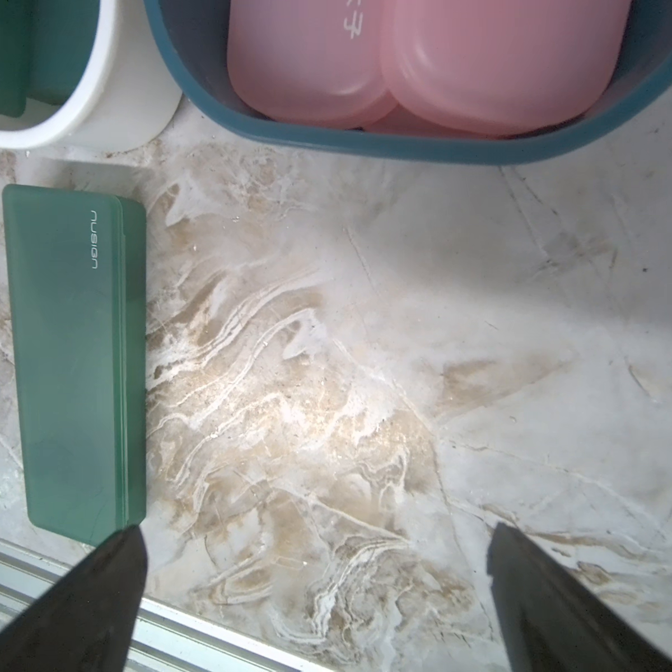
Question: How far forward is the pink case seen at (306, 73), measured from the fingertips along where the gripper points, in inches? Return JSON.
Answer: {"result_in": 3.9}

